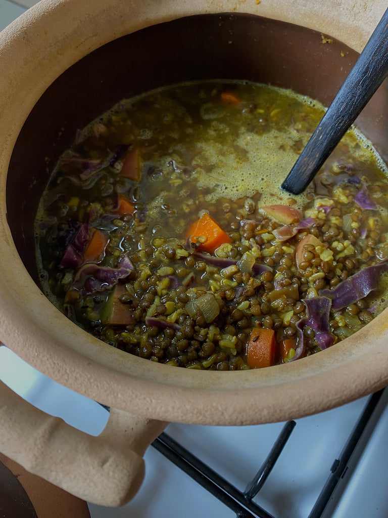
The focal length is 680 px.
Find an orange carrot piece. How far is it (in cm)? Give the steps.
Location: (207, 234)
Edge pixels: (190, 227), (231, 242)
Size in pixels = √((231 - 190)² + (242 - 227)²) = 44 px
Real size ≈ 2.4 cm
Depth = focal length × real size / size in pixels = 680 × 2.4 / 44 = 37.1 cm
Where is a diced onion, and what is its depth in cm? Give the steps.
Location: (203, 307)
Edge pixels: (185, 305), (219, 308)
Size in pixels = √((219 - 185)² + (308 - 305)²) = 34 px
Real size ≈ 1.7 cm
Depth = focal length × real size / size in pixels = 680 × 1.7 / 34 = 34.0 cm
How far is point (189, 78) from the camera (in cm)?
43.2
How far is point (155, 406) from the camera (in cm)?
26.9
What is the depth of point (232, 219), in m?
0.384
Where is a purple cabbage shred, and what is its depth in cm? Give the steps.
Location: (316, 324)
Edge pixels: (297, 359), (323, 297)
Size in pixels = √((323 - 297)² + (359 - 297)²) = 67 px
Real size ≈ 3.5 cm
Depth = focal length × real size / size in pixels = 680 × 3.5 / 67 = 35.5 cm
